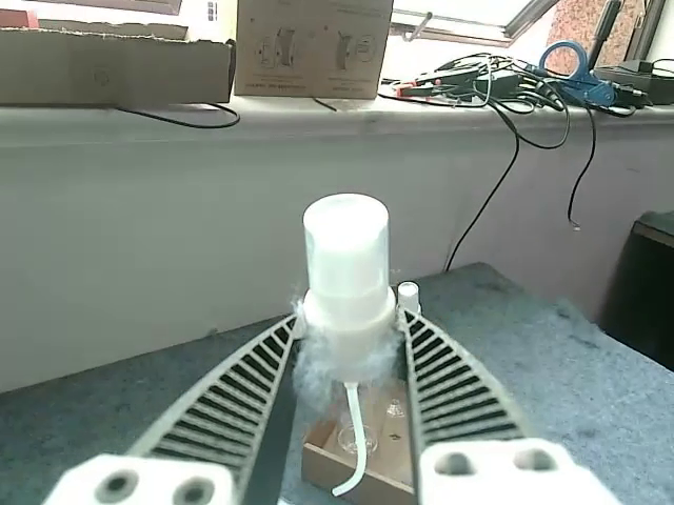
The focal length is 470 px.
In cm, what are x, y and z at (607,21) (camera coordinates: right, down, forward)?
(49.6, -42.0, 87.1)

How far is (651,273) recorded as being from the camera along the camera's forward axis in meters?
1.084

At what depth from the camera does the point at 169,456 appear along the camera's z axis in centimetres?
8.3

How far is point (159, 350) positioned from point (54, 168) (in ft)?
0.759

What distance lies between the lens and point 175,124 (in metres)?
0.430

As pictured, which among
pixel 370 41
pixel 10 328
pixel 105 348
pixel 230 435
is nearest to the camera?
pixel 230 435

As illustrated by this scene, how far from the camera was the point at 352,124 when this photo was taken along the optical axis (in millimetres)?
535

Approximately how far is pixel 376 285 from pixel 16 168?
39.3 cm

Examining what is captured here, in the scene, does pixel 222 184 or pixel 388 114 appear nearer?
pixel 222 184

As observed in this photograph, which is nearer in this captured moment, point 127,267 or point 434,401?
point 434,401

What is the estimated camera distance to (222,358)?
539 mm

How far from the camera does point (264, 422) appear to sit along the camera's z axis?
0.093 meters

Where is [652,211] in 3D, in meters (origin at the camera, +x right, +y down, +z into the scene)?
(0.743, -0.089, 1.122)

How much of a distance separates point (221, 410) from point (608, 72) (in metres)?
0.997

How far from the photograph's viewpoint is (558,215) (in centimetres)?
89.8

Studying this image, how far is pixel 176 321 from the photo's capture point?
1.757ft

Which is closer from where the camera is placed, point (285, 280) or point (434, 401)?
point (434, 401)

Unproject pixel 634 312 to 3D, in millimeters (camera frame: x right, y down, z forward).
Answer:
(713, 151, 1144)

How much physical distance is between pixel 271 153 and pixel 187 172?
91 millimetres

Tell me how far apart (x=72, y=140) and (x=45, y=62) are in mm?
62

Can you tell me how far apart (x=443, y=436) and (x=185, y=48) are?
0.405m

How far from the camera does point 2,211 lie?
39.6cm

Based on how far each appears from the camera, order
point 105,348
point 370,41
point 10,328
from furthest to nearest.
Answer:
point 370,41 > point 105,348 > point 10,328
